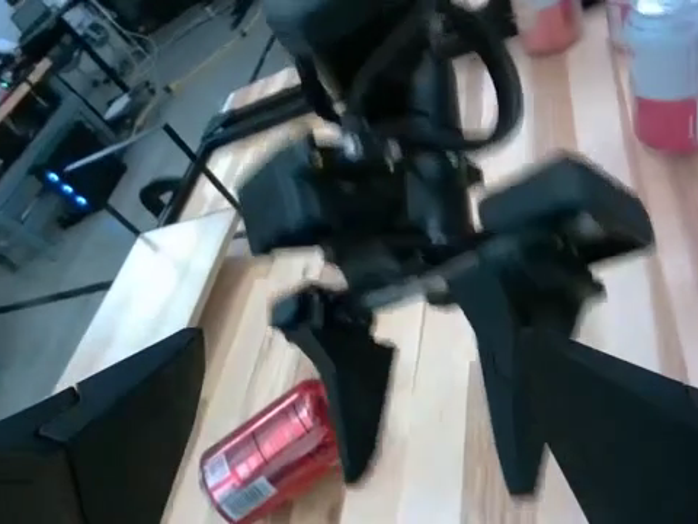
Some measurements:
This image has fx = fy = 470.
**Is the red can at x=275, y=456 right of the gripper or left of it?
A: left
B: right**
A

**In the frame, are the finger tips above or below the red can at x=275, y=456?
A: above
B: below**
A

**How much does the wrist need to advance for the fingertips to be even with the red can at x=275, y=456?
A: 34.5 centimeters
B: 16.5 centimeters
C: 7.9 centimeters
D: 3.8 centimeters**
B

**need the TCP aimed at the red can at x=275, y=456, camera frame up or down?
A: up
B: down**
B

